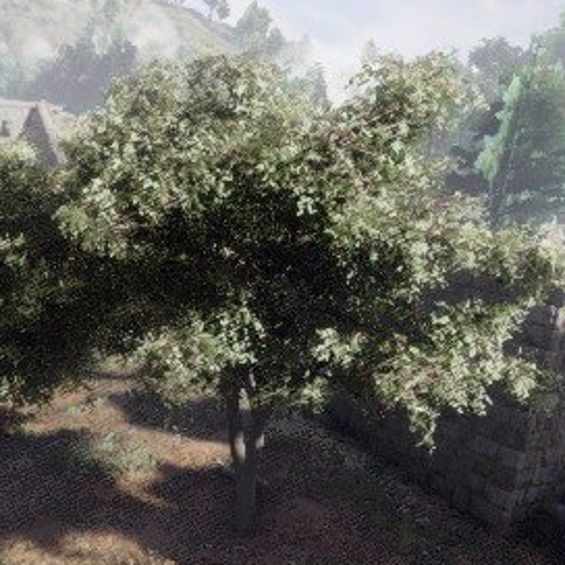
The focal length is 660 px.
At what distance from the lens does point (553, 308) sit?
45.7 feet

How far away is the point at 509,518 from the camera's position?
1442 cm

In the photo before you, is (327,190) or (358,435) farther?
(358,435)

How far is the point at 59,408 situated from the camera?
1931 cm

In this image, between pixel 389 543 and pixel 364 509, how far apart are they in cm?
115

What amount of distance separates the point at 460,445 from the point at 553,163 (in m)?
18.2

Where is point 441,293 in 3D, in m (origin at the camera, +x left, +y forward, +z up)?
(-3.31, 15.84, -0.35)

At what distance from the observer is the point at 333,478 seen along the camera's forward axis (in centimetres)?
1495

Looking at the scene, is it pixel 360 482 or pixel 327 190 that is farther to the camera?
pixel 360 482

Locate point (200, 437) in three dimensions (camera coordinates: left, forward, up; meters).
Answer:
(2.12, 16.58, -3.97)

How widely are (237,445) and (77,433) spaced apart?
652cm

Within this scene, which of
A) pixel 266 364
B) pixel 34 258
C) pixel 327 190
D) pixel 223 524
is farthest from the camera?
pixel 223 524

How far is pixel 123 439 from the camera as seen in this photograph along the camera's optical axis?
1644 centimetres

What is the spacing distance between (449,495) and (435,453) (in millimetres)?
937

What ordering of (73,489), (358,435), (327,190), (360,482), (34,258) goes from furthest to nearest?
1. (358,435)
2. (360,482)
3. (73,489)
4. (34,258)
5. (327,190)

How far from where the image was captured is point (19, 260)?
31.4ft

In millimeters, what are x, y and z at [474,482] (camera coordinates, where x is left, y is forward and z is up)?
(-3912, 14939, -4327)

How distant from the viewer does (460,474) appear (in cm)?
1520

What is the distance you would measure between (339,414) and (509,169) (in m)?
17.3

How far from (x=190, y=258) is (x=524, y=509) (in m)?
9.43

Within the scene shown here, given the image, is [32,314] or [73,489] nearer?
[32,314]

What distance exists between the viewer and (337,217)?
8.64 m

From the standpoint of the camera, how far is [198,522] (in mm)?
12586
